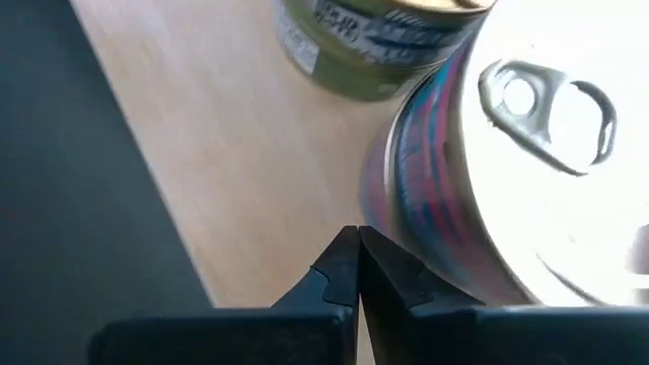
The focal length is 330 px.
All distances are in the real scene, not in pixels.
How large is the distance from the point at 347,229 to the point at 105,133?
104 millimetres

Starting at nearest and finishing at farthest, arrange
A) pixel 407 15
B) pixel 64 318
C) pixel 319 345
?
pixel 319 345 → pixel 407 15 → pixel 64 318

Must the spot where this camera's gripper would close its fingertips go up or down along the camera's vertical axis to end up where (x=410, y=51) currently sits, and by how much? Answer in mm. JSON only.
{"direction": "up", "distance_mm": 60}

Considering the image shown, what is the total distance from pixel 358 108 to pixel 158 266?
0.104m

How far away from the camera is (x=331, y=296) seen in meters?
0.061

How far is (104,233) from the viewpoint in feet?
0.408

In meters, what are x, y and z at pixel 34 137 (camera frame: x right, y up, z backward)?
(-0.113, 0.017, -0.125)

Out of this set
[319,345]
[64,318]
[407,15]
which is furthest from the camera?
[64,318]

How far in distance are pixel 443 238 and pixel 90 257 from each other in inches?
5.01

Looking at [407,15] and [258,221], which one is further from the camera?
[258,221]

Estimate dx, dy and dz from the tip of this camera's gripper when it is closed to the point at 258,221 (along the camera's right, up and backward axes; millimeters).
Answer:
(-39, 3, -25)

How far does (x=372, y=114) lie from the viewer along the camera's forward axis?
5.79 inches

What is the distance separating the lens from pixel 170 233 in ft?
0.419

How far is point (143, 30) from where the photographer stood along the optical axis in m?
0.135

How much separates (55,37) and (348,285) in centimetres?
15.4

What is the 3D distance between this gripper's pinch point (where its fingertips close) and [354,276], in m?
0.039

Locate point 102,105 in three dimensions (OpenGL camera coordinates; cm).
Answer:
(-9.0, 3.1, -13.0)

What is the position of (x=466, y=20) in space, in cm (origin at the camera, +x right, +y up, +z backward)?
(3.9, 4.5, -9.2)

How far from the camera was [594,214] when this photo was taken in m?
0.106

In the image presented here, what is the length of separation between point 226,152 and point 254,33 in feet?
0.177

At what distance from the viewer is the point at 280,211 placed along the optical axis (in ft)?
0.445

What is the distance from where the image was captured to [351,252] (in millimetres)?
82

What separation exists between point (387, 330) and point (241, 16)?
0.137m

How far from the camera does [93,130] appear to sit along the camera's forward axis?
5.06 inches

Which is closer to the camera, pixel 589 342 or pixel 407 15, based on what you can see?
pixel 589 342

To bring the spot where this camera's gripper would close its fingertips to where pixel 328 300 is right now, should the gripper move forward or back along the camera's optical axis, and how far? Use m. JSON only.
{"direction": "back", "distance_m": 0.049}
